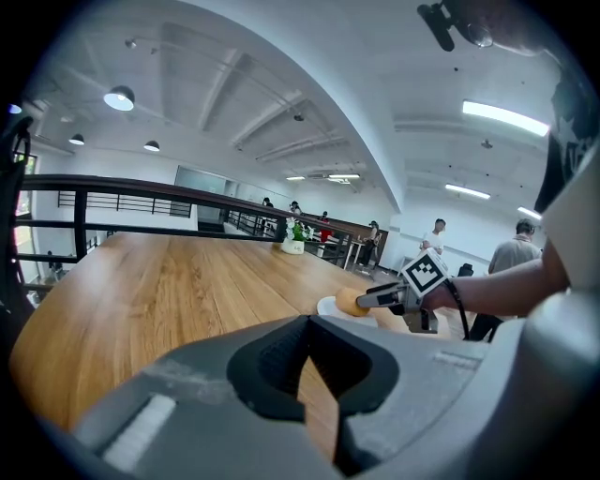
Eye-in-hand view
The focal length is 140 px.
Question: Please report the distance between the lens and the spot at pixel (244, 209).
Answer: 80.9 centimeters

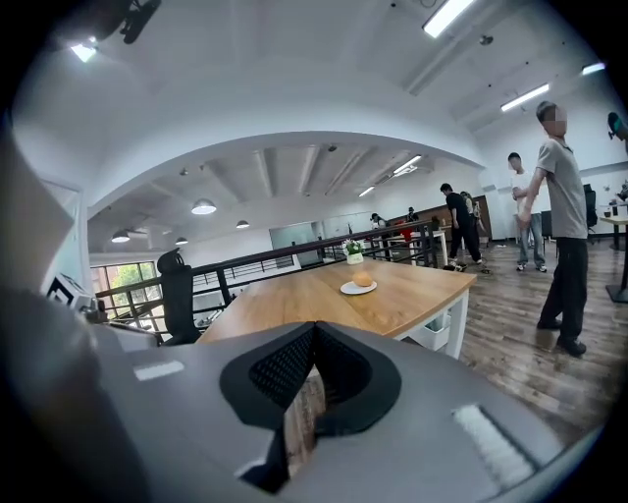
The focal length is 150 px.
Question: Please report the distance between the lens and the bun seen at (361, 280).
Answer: 59.6 centimeters

